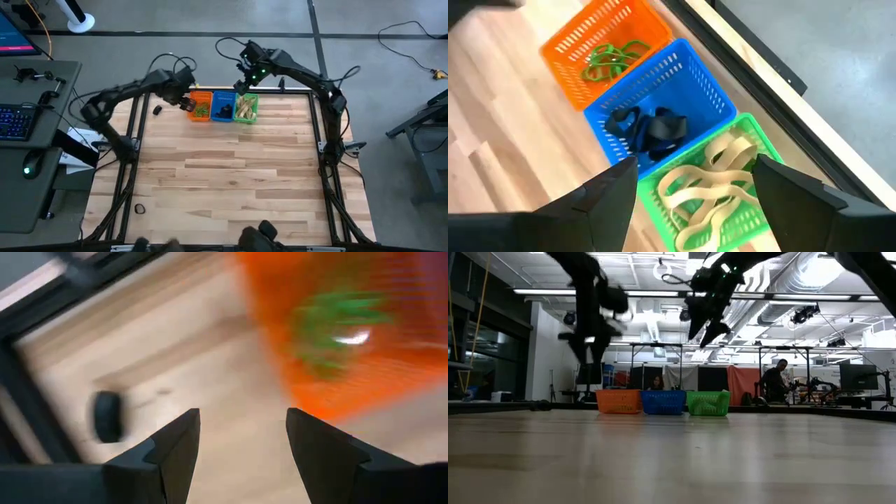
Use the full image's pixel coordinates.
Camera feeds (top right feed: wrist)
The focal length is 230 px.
How far must I translate sideways so my jaws align with the orange basket at column 605, row 42, in centimeters? Roughly is fine.
left: 12
How far must I translate sideways so my jaws align with the green basket at column 717, row 185, in centimeters? Roughly is fine.
right: 4
How far must I translate sideways so my jaws align with the blue basket at column 661, row 111, in centimeters? Roughly is fine.
left: 3
how far ahead of the gripper tips is the blue basket at column 661, row 111 along its axis
I need it in centimeters. Roughly is fine. Number only.
20
What is the distance between the camera and the green basket at column 717, row 185, in centimeters? Roughly is fine. Number only.
27
